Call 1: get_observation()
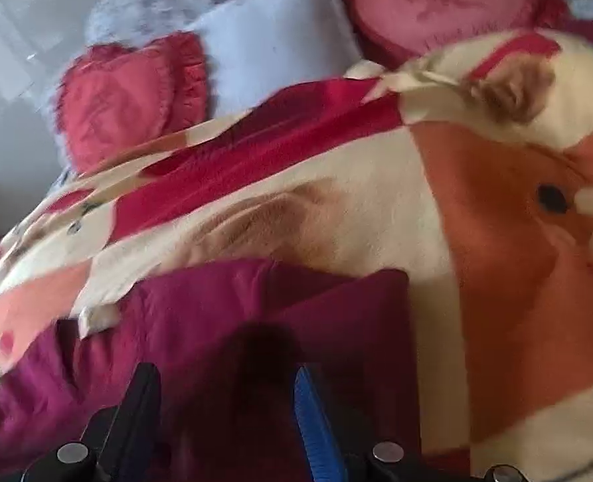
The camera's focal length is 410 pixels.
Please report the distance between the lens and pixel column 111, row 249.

0.374 m

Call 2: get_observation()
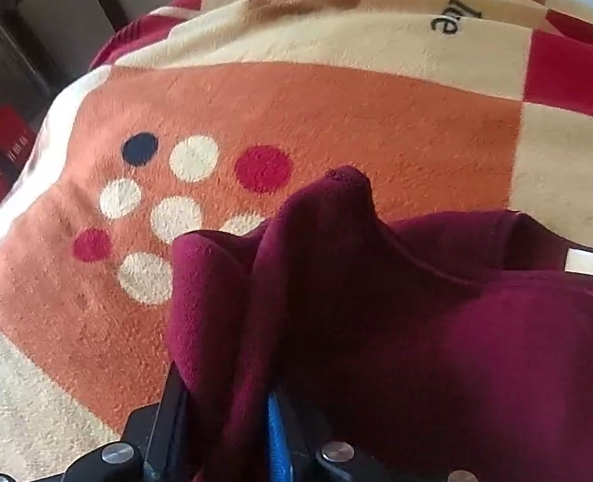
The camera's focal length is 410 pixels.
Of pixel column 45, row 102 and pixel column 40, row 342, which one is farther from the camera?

Pixel column 45, row 102

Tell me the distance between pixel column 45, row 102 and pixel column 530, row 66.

2.424 m

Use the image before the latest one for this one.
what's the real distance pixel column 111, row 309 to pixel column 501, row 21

0.682 m

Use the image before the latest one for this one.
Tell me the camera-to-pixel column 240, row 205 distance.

0.326 m

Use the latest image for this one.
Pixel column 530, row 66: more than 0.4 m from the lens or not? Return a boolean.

False

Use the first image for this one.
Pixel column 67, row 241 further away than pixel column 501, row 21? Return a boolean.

False

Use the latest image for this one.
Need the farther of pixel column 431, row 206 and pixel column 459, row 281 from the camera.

Pixel column 431, row 206

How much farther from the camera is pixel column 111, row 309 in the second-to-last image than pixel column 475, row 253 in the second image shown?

0.148 m

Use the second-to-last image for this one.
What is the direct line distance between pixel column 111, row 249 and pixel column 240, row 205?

0.149 m

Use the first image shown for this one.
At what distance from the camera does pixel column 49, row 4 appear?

0.978 m

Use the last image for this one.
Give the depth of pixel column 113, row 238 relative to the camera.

0.247 m

